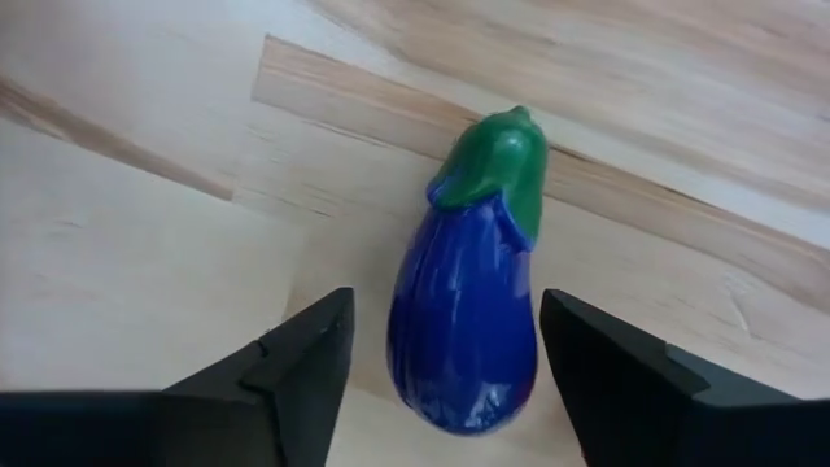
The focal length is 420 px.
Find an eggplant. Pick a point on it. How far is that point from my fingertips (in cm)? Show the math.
Where the fingertips would meet: pixel (457, 311), depth ≈ 11.0 cm
Eggplant: pixel (470, 301), depth ≈ 8.6 cm
Ahead = object depth - fingertip depth = 8.6 - 11.0 = -2.4 cm
Right of the fingertips ≈ 0.0 cm
Down from the fingertips ≈ -0.6 cm
Total distance = √(ahead² + right² + down²) = √((-2.4)² + 0.0² + (-0.6)²) = 2.5 cm
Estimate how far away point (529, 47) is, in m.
0.098
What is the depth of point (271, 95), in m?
0.107
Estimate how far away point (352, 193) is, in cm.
11.4
